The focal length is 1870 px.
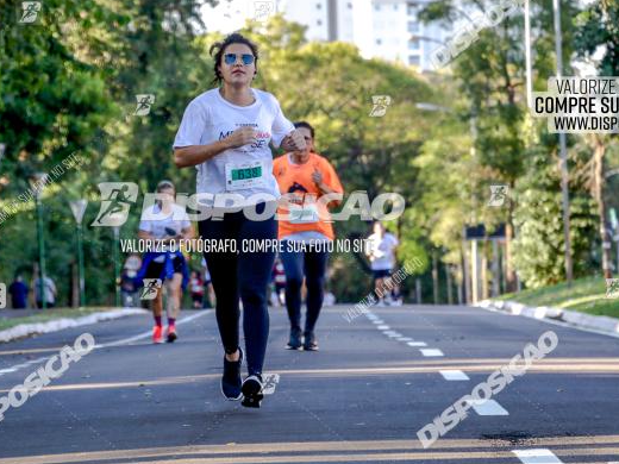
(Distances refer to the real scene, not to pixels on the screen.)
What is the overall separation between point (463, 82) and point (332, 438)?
174 feet

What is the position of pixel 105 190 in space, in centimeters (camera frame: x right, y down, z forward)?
(-684, -138, 6247)

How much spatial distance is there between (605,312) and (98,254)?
45.5 meters

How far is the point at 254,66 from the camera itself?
11.1 m

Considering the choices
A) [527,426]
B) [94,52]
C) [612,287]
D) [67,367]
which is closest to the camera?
[527,426]

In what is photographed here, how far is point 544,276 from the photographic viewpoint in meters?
57.3

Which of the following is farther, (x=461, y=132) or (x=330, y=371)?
(x=461, y=132)

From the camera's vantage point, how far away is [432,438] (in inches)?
361

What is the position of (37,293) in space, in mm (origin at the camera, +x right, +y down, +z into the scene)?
(-10242, 2309, 70142)

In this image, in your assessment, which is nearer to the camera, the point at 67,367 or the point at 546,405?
the point at 546,405

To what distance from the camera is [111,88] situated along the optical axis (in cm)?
4682

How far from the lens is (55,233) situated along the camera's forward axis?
233ft

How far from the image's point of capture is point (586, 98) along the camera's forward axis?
1396 inches

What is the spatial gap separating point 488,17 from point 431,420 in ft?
152

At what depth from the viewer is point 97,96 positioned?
43.4 m

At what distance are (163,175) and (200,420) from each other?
47.7 m

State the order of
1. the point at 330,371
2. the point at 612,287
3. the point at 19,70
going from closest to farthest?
the point at 330,371, the point at 19,70, the point at 612,287

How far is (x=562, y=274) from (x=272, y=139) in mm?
46346

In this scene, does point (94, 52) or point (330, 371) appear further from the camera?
point (94, 52)

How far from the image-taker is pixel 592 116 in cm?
3414

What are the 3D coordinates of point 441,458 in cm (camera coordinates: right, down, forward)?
(59, 101, 836)

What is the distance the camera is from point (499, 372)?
1410 cm

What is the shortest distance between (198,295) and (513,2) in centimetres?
1395
